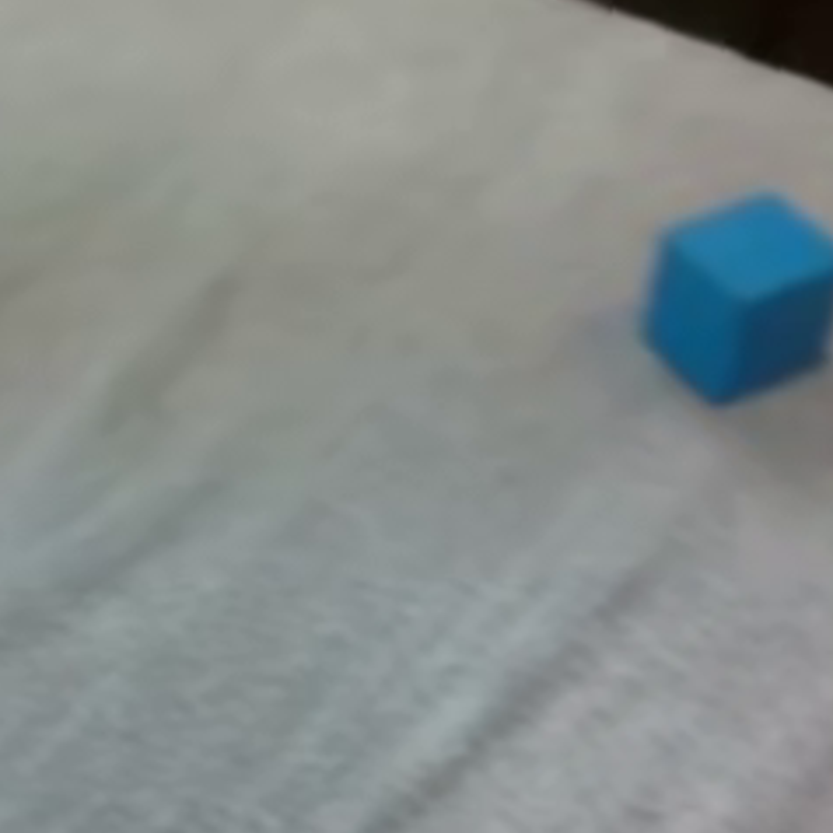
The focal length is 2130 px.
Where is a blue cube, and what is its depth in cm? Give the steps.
Position in the image: (750, 278)
Opposite edges: (715, 214), (781, 380)
Size in the image = √((781 − 715)² + (380 − 214)²) = 179 px
Real size ≈ 4.7 cm
Depth = focal length × real size / size in the image = 2130 × 4.7 / 179 = 55.9 cm
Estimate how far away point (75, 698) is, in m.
0.52
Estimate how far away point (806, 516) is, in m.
0.55
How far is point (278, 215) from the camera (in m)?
0.62
